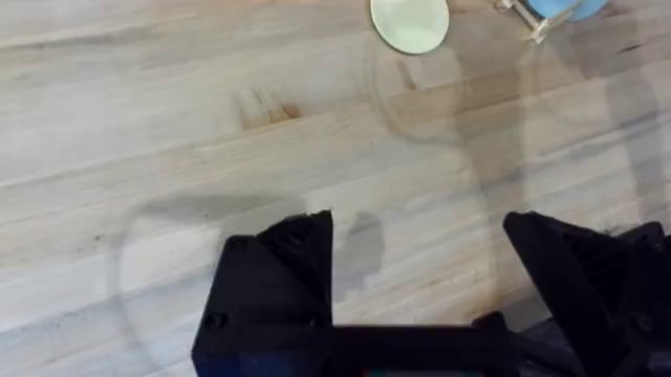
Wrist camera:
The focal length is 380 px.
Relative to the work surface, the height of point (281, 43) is 0.000 m.
